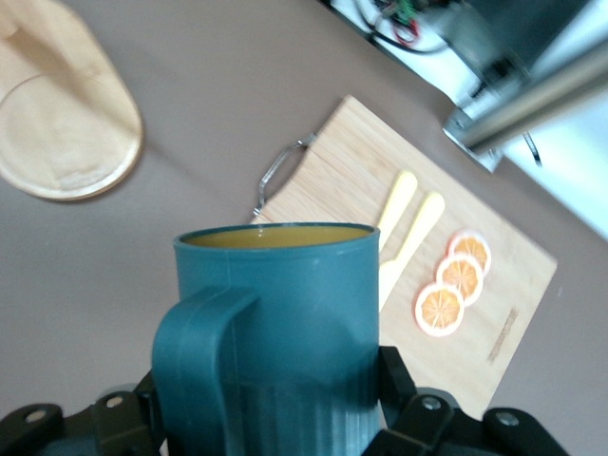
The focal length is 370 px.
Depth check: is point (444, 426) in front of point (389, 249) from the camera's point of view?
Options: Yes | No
Yes
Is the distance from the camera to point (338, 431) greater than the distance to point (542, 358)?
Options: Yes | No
No
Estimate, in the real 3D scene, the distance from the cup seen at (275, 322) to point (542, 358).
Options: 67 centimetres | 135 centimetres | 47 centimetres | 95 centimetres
47 centimetres
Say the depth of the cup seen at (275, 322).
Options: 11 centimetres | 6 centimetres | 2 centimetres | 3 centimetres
11 centimetres
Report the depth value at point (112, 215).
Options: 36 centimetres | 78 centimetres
36 centimetres
